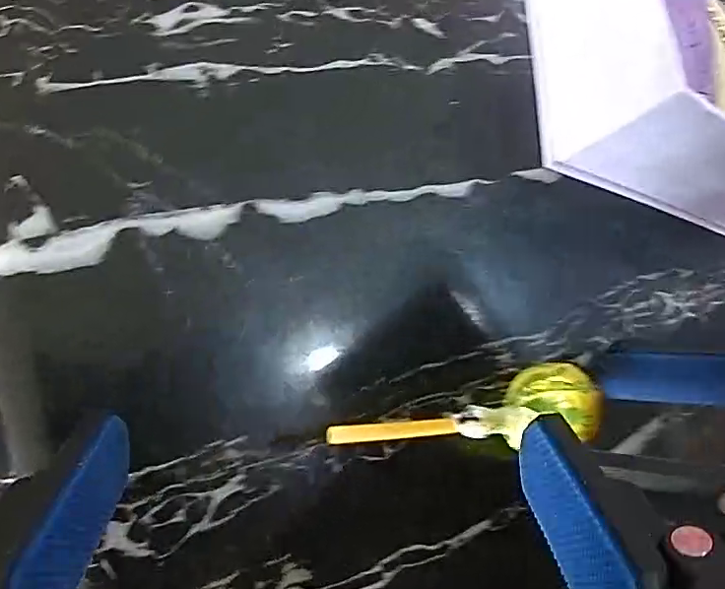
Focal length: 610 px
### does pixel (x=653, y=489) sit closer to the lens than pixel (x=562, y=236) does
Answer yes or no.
Yes.

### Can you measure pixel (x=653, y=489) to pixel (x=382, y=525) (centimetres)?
Approximately 7 centimetres.

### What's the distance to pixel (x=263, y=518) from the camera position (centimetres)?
Approximately 13 centimetres.

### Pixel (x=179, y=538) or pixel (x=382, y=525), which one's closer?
Pixel (x=179, y=538).

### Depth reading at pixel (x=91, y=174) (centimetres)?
Approximately 13 centimetres.

